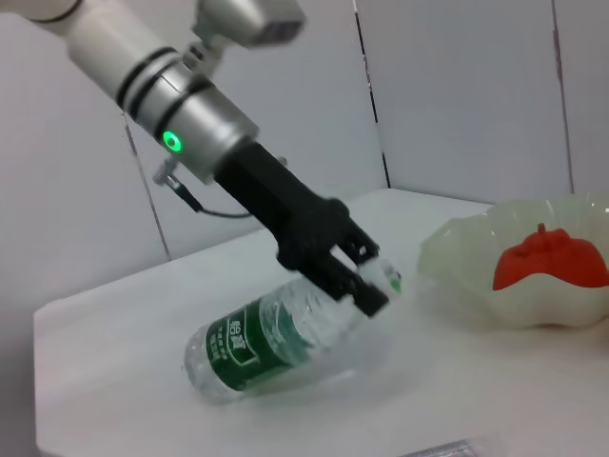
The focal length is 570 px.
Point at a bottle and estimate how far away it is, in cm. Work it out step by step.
Position in the image: (290, 326)
Endpoints: (252, 302), (288, 369)
Apparent span = √((288 − 252)² + (369 − 302)²) = 76 px
Physical span ≈ 5.5 cm
Distance = focal length × physical span ÷ apparent span = 570 × 5.5 ÷ 76 = 41.2 cm
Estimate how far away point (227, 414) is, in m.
0.436
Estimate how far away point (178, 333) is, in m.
0.608
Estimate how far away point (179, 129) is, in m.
0.387
